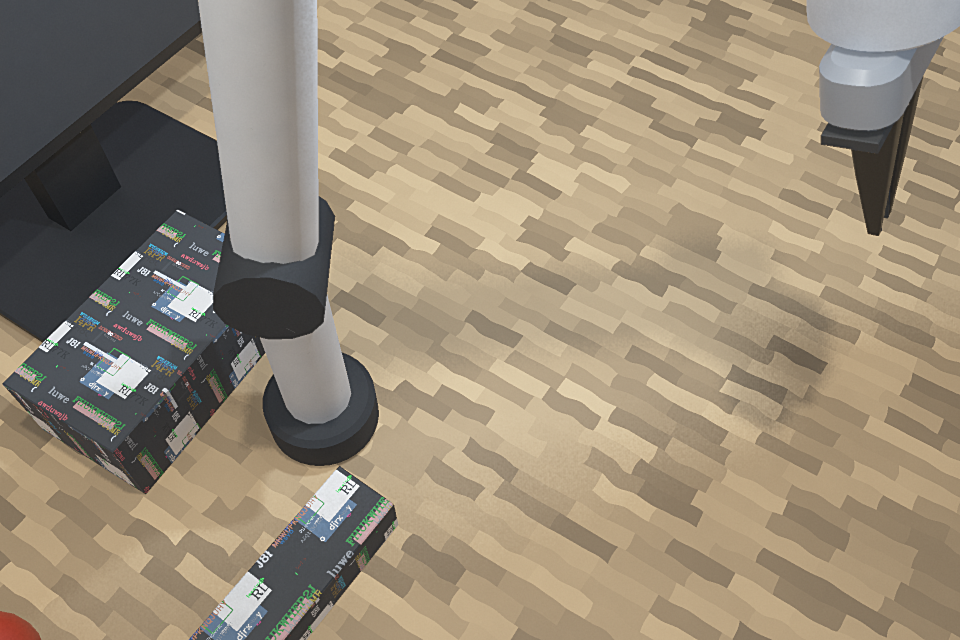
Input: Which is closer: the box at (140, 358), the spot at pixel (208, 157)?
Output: The box at (140, 358).
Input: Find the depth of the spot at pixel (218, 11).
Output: 32.6 cm.
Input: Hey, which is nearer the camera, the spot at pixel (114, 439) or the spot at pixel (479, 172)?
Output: The spot at pixel (114, 439).
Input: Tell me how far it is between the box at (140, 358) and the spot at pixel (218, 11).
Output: 31.6 cm.
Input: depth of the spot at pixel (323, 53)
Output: 84.1 cm.
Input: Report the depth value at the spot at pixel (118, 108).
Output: 78.8 cm.
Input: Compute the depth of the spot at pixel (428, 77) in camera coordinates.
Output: 82.3 cm.
